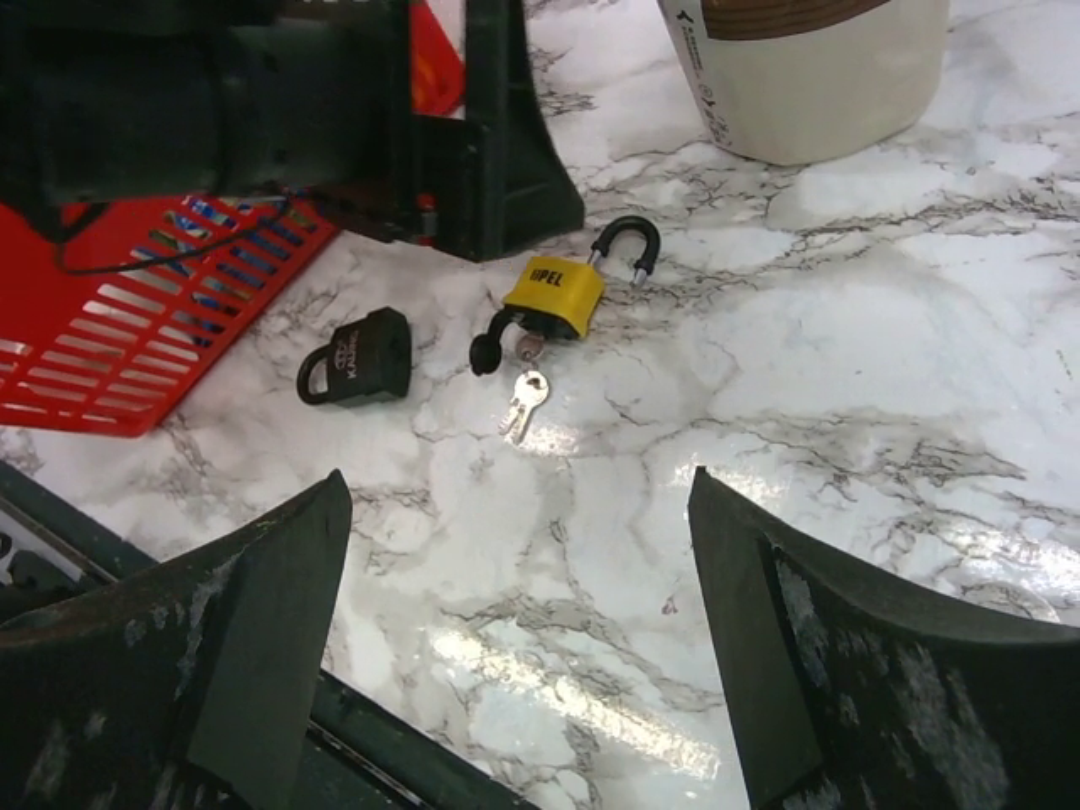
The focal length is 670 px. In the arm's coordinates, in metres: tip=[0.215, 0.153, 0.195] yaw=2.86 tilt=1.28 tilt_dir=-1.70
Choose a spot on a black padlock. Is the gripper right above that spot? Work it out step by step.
Black padlock: at (368, 353)
Where the gripper would land: (711, 578)
Offset right in the image ≈ -0.184 m
Offset up in the image ≈ 0.140 m
Image right, in the arm's axes = (cos(yaw), sin(yaw)) = (cos(2.86), sin(2.86)) = (-0.961, 0.278)
Image up, in the arm's axes = (-sin(yaw), cos(yaw)) = (-0.278, -0.961)
Move = offset right × image right + offset up × image up = -0.184 × (-0.961, 0.278) + 0.140 × (-0.278, -0.961) = (0.138, -0.186) m
New position = tip + move = (0.215, 0.153) + (0.138, -0.186) = (0.353, -0.033) m
Distance to move = √(0.138² + (-0.186)²) = 0.232 m
Lined up (within 0.02 m)? 0.232 ≥ 0.02, so no
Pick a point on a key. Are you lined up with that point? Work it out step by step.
Key: at (530, 388)
Where the gripper would land: (711, 578)
Offset right in the image ≈ -0.090 m
Offset up in the image ≈ 0.109 m
Image right, in the arm's axes = (cos(yaw), sin(yaw)) = (cos(2.86), sin(2.86)) = (-0.961, 0.278)
Image up, in the arm's axes = (-sin(yaw), cos(yaw)) = (-0.278, -0.961)
Move = offset right × image right + offset up × image up = -0.090 × (-0.961, 0.278) + 0.109 × (-0.278, -0.961) = (0.056, -0.130) m
New position = tip + move = (0.215, 0.153) + (0.056, -0.130) = (0.271, 0.023) m
Distance to move = √(0.056² + (-0.130)²) = 0.142 m
Lined up (within 0.02 m)? 0.142 ≥ 0.02, so no
